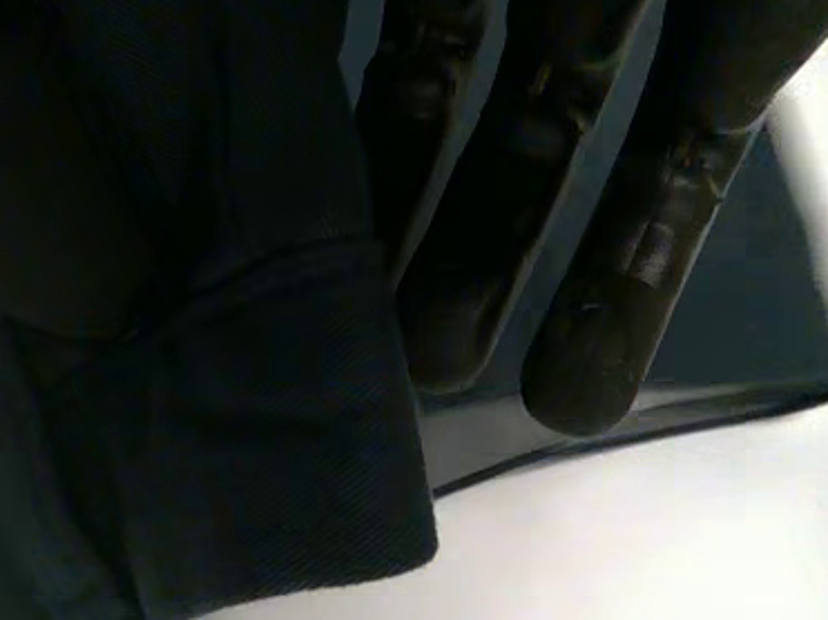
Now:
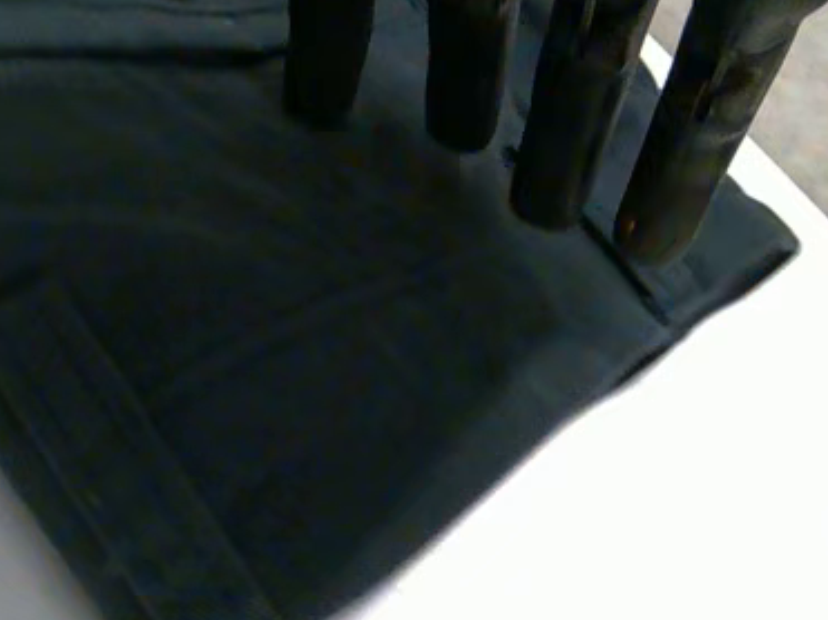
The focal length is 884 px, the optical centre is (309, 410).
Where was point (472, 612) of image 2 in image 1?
[589, 525]
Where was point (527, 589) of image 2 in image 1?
[634, 528]
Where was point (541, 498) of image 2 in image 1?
[671, 474]
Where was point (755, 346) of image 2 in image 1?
out of view
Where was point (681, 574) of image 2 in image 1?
[758, 566]
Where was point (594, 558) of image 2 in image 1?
[693, 528]
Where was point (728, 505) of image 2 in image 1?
out of view
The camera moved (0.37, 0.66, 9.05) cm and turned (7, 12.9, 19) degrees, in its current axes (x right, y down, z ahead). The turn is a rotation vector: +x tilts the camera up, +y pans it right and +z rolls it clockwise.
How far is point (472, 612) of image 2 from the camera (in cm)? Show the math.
Same point in image 1: (589, 525)
Lens distortion: small
Corrected for the turn = (589, 525) rotated by (-7, -12.9, -19) degrees = (426, 564)
Parallax in y = 564 - 612 = -48 px
Pixels from centre = 564 - 410 = 154 px
Depth = (focal length * move down - pixels from centre * move ahead) / parallax = (884 * 0.66 - 154 * 9.05) / (-48) = (583.44 - 1393.7) / (-48) = -810.26 / (-48) = 16.9 cm
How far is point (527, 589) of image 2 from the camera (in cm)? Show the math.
Same point in image 1: (634, 528)
Lens distortion: small
Corrected for the turn = (634, 528) rotated by (-7, -12.9, -19) degrees = (465, 552)
Parallax in x = 465 - 527 = -62 px
Pixels from centre = 465 - 309 = 156 px
Depth = (focal length * move right - pixels from centre * move ahead) / parallax = (884 * 0.37 - 156 * 9.05) / (-62) = (327.08 - 1411.8) / (-62) = -1084.72 / (-62) = 17.5 cm
